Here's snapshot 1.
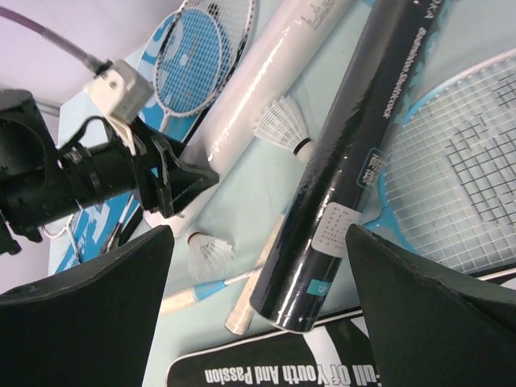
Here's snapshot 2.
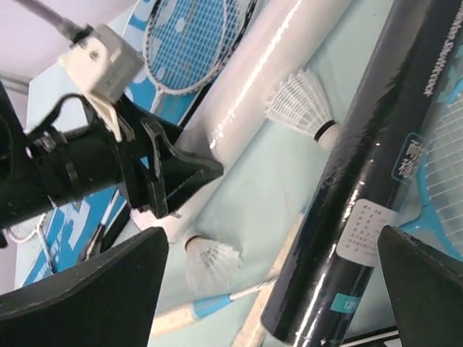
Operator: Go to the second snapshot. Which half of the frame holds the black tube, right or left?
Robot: right
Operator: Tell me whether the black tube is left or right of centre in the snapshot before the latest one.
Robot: right
